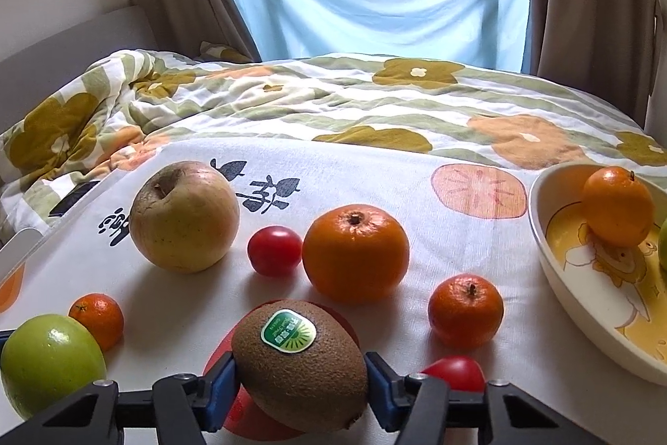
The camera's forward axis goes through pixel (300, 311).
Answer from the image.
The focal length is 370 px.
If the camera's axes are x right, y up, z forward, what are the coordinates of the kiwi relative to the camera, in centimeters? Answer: (0.5, -3.8, 11.6)
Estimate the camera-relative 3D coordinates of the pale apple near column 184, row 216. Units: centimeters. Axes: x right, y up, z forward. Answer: (-6.4, 3.2, 20.1)
